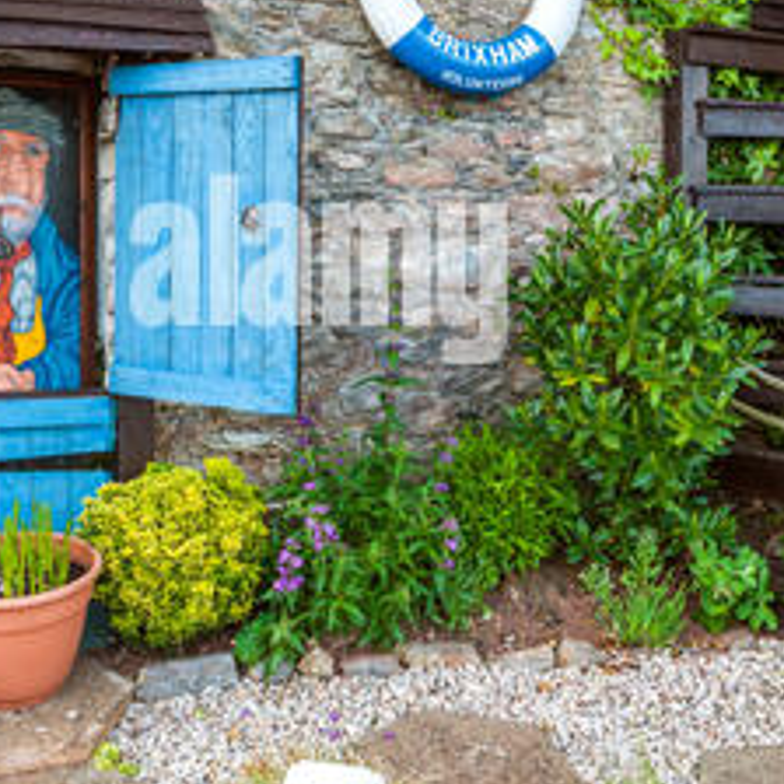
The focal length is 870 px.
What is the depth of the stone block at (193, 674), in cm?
288.4
